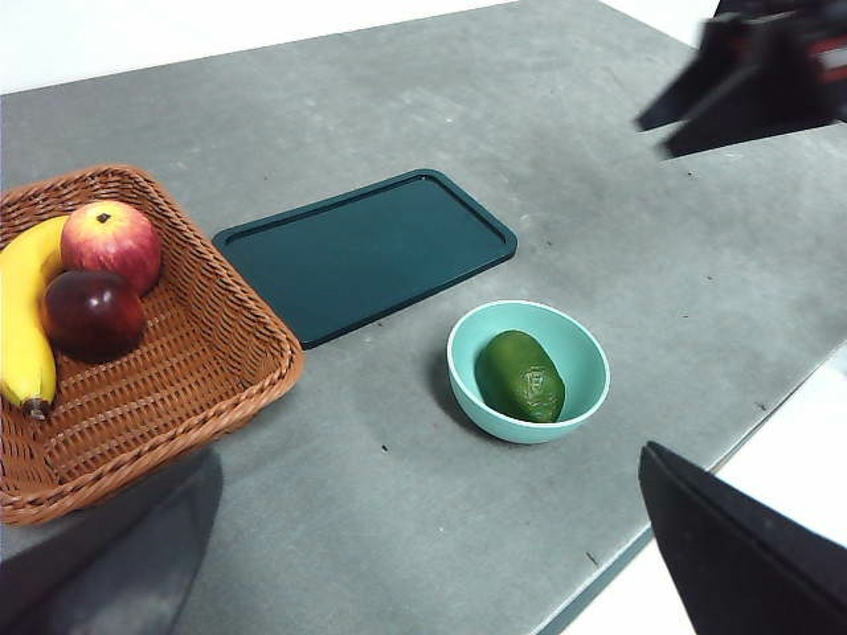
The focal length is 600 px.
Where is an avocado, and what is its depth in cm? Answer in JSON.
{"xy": [519, 380], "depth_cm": 43.8}
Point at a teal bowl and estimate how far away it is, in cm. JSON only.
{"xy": [572, 347], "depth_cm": 47.1}
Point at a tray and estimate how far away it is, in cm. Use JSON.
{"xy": [342, 261], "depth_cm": 56.1}
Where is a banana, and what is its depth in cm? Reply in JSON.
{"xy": [31, 258], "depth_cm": 44.4}
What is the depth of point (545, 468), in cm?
44.2
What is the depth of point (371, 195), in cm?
63.6
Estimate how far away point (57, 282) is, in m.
0.412
